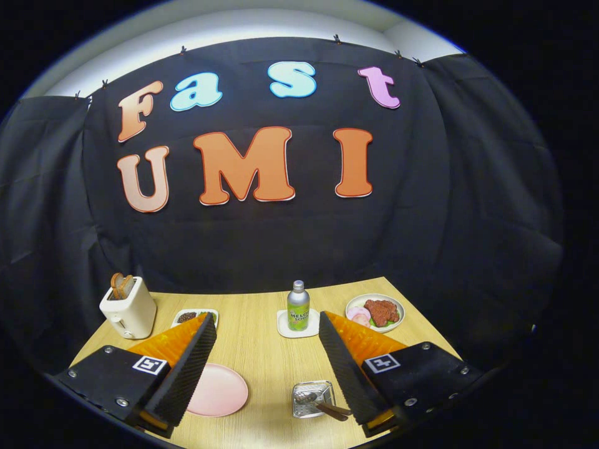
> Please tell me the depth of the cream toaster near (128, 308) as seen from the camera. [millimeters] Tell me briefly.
Approximately 362 mm.
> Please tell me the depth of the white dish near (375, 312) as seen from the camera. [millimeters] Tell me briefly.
Approximately 547 mm.
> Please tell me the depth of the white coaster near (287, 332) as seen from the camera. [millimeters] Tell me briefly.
Approximately 510 mm.
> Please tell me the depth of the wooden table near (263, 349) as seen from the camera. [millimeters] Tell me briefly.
Approximately 445 mm.
